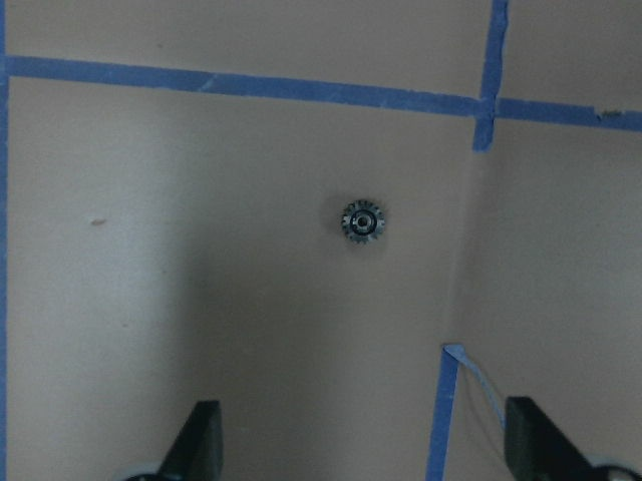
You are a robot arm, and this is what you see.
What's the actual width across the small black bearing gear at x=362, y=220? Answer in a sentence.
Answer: That'd be about 2.1 centimeters.
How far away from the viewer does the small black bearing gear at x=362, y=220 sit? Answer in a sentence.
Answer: Its depth is about 23.5 centimeters.
